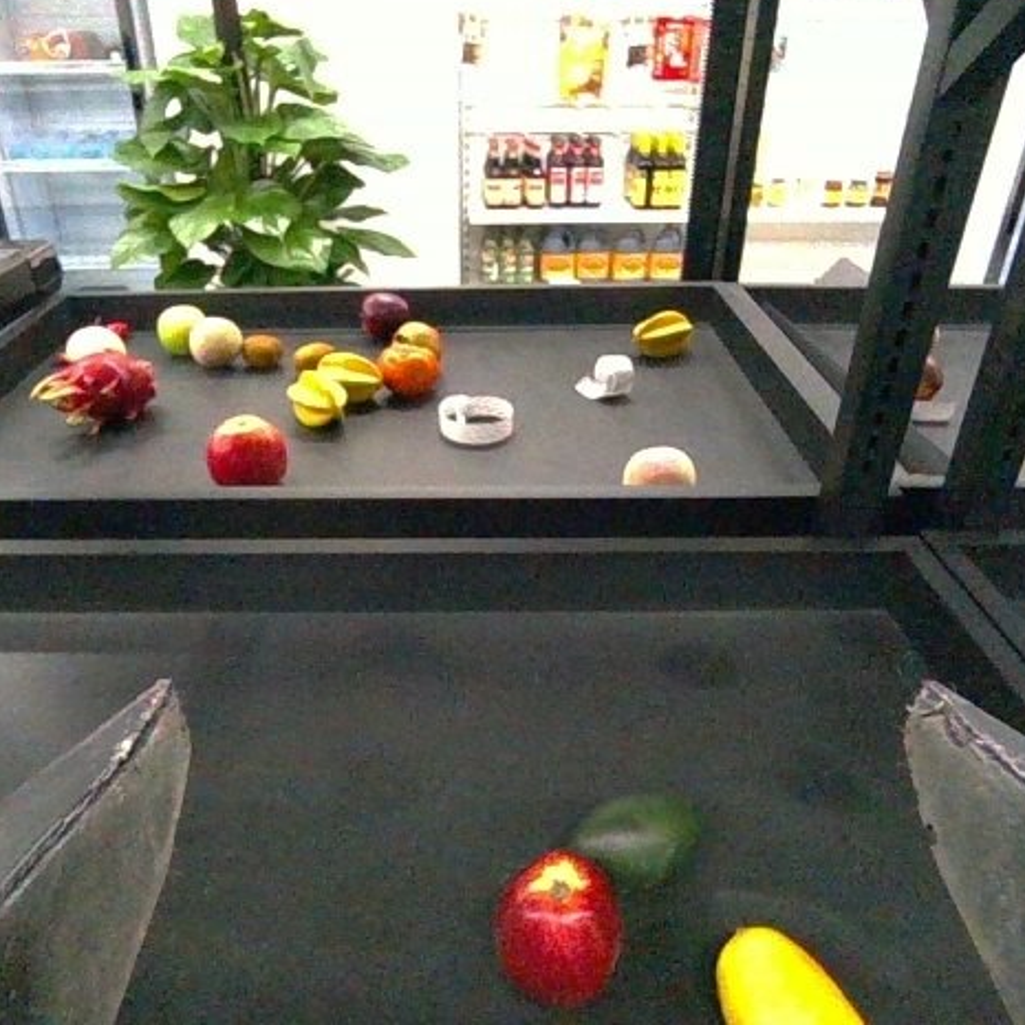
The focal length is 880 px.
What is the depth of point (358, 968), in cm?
54.9
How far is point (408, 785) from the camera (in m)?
0.675
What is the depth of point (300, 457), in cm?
113.4
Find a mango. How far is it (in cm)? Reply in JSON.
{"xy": [783, 984], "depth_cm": 48.9}
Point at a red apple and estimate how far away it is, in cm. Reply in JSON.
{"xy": [558, 926], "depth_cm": 50.2}
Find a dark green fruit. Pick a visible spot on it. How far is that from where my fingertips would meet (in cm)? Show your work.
Where the fingertips would meet: pixel (524, 703), depth ≈ 10.0 cm
Dark green fruit: pixel (635, 838), depth ≈ 57.4 cm
Ahead = object depth - fingertip depth = 57.4 - 10.0 = 47.4 cm
Right of the fingertips ≈ 11.1 cm
Down from the fingertips ≈ 19.6 cm
Total distance = sqrt(ahead^2 + right^2 + down^2) = sqrt(47.4^2 + 11.1^2 + 19.6^2) = 52.5 cm
